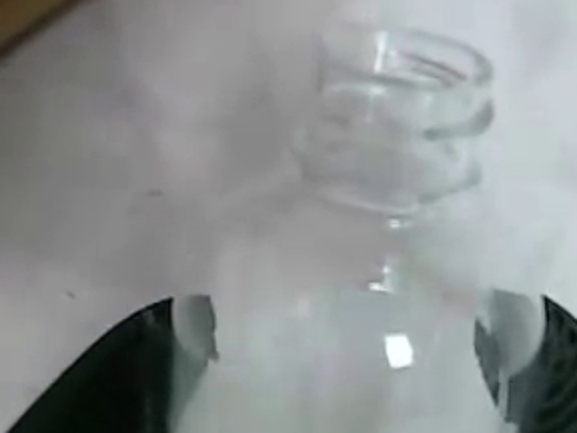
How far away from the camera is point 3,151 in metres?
0.135

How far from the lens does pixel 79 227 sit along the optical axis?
0.139 meters

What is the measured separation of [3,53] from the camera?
128 mm

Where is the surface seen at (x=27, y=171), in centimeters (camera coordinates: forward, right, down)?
(13.6, -3.8, -0.7)

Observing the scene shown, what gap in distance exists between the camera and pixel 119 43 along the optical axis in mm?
126

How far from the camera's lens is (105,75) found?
0.128 meters

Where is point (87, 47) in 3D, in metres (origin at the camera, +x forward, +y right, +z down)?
(0.127, -0.027, -0.023)

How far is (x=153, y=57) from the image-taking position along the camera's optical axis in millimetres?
127

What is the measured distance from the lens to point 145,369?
120mm

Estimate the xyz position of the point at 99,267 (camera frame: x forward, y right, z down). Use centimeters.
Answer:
(14.2, -2.9, 0.8)

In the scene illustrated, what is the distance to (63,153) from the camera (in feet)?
0.440

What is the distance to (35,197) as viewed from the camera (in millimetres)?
138
